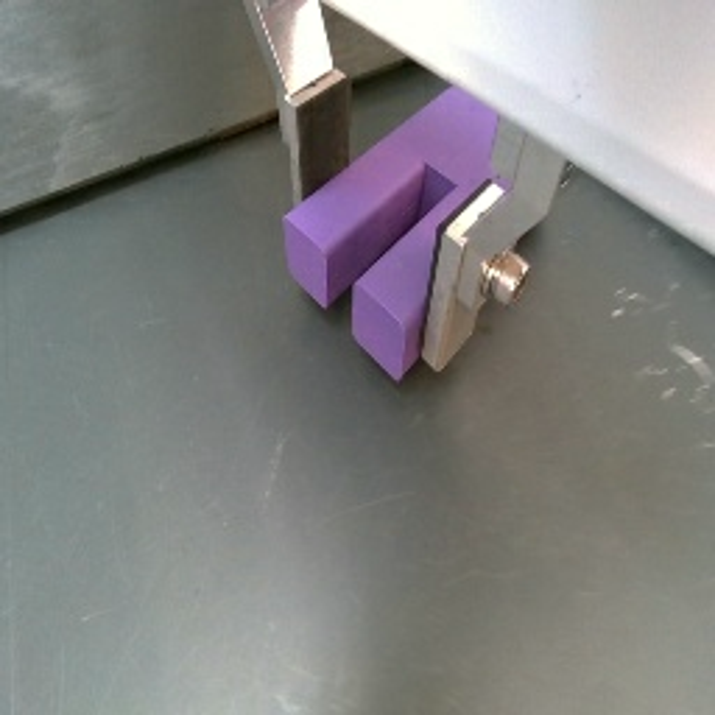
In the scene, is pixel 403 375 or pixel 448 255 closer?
pixel 448 255

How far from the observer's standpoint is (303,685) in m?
0.10

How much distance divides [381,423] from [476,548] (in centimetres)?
3.9

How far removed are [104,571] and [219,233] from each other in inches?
4.23

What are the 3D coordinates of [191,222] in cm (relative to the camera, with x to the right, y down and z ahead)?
(-6.8, -4.5, 18.9)

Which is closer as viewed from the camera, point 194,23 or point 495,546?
point 495,546

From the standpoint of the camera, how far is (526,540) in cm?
11.8

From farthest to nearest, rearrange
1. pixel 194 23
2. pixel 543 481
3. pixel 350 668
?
pixel 194 23 > pixel 543 481 > pixel 350 668

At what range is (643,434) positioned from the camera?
0.13m

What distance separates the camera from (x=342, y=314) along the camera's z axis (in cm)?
16.1

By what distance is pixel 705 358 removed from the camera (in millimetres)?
146

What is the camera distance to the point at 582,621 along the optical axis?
0.11 metres

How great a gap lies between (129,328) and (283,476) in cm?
7.7

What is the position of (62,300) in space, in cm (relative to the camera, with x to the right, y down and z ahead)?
(-11.1, -1.7, 16.8)

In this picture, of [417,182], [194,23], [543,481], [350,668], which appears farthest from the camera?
[194,23]

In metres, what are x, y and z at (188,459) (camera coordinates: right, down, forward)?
(-0.049, 0.023, 0.133)

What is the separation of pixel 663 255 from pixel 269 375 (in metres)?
0.16

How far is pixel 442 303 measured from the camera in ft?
0.40

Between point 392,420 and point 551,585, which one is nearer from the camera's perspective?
point 551,585

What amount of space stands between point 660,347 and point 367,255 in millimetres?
104

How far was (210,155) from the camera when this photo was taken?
214 millimetres

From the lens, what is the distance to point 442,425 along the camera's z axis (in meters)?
0.14
